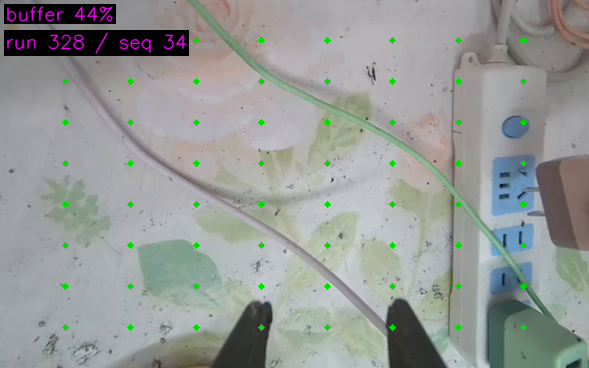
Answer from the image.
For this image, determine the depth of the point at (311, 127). roughly 8.4 inches
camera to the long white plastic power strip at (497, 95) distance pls roughly 8.0 inches
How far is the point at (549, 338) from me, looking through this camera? roughly 7.9 inches
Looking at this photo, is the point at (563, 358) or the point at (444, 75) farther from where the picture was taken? the point at (444, 75)
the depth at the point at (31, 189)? roughly 7.5 inches
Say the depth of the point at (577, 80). roughly 10.0 inches
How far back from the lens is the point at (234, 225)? roughly 8.5 inches
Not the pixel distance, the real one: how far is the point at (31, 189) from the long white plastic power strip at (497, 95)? roughly 9.9 inches
